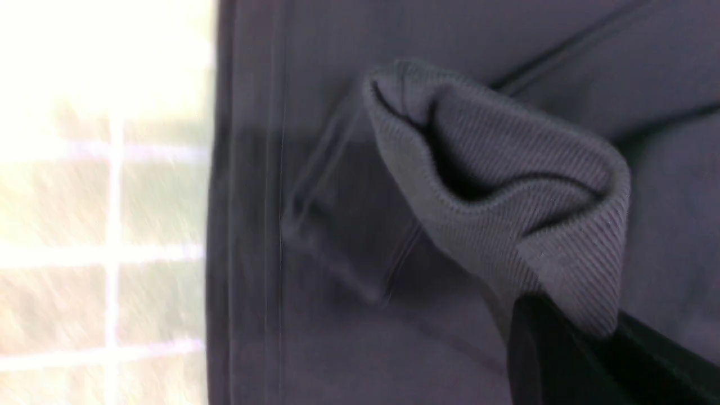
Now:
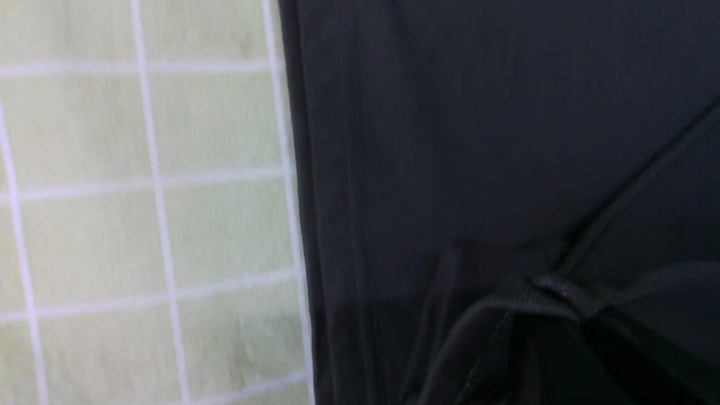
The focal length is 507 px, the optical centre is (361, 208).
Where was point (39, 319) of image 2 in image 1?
out of view
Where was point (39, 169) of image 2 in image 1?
out of view
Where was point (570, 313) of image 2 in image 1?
on the gripper
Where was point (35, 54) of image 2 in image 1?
out of view
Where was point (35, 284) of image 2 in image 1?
out of view
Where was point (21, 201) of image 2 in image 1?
out of view
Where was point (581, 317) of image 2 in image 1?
on the gripper
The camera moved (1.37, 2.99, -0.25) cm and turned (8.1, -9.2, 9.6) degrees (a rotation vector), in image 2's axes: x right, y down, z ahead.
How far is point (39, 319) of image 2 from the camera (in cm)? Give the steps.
In image 1: out of view, so can't triangulate
Estimated depth ≈ 18.2 cm
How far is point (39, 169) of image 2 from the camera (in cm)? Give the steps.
In image 1: out of view, so can't triangulate
Estimated depth ≈ 18.1 cm
